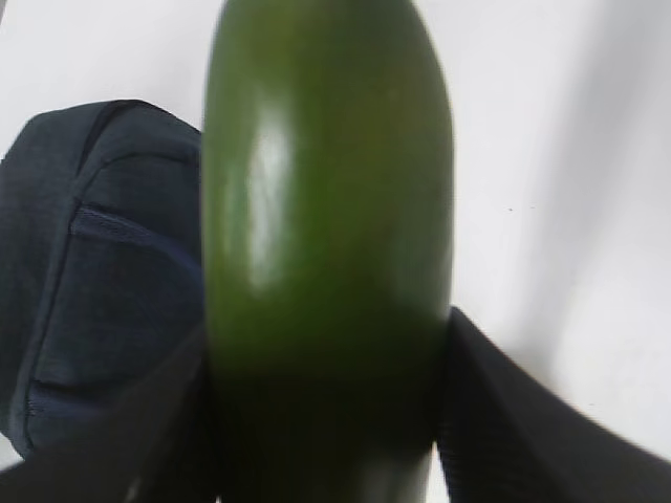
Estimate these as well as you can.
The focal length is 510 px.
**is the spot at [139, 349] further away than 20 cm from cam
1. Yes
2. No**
1.

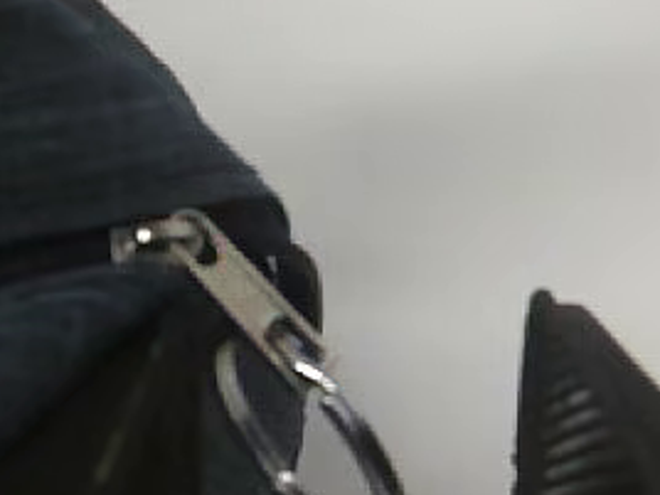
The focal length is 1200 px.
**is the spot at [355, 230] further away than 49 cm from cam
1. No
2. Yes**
1.

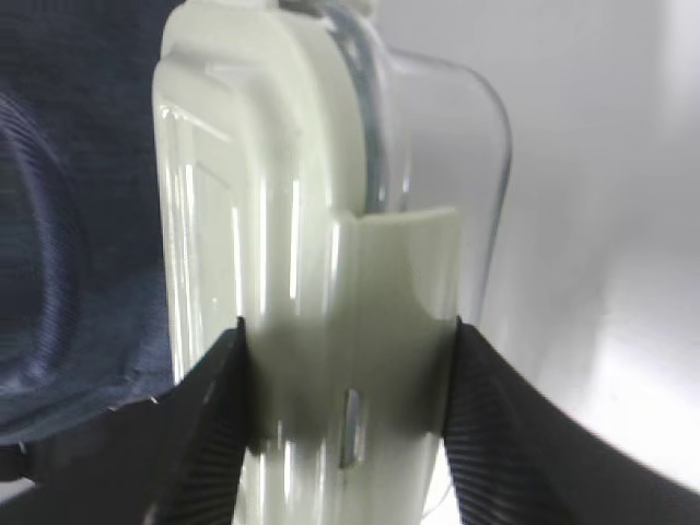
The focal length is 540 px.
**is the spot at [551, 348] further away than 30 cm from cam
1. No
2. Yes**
1.

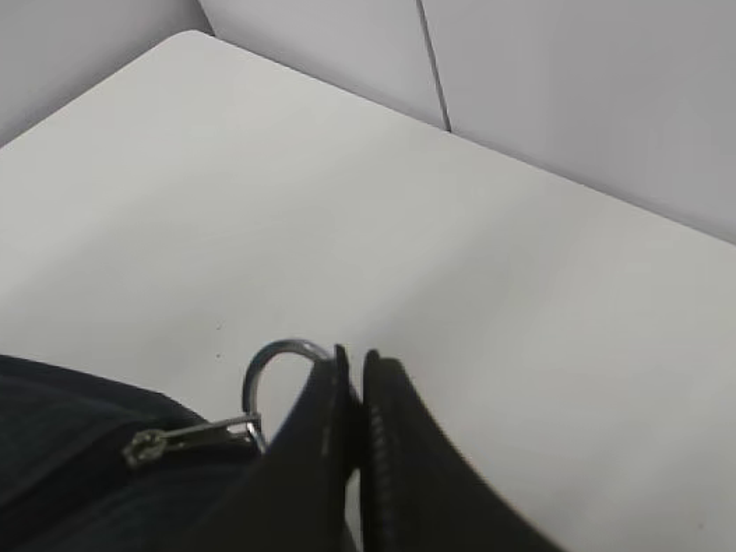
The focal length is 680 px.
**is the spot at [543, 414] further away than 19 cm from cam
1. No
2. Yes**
2.

